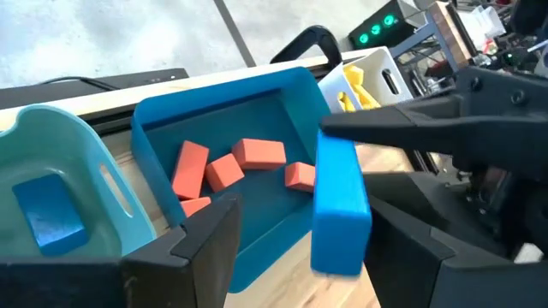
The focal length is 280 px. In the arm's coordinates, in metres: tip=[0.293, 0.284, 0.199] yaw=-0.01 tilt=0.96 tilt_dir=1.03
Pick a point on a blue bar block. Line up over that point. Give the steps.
Blue bar block: pixel (338, 204)
Spot straight below the gripper: (301, 205)
Gap right in the image ≈ -0.009 m (measured parallel to the ground, though from here the point appears right of the landing spot)
Gap up in the image ≈ -0.007 m
Image right, in the arm's axes = (cos(yaw), sin(yaw)) = (cos(-0.01), sin(-0.01)) = (1.000, -0.010)
Image up, in the arm's axes = (-sin(yaw), cos(yaw)) = (0.010, 1.000)
Move = gap right × image right + gap up × image up = -0.009 × (1.000, -0.010) + (-0.007) × (0.010, 1.000) = (-0.009, -0.007) m
Goal = tip + move = (0.293, 0.284) + (-0.009, -0.007) = (0.284, 0.277) m
Distance to move = √((-0.009)² + (-0.007)²) = 0.011 m
Already lined up (within 0.02 m)? 0.011 < 0.02, so yes
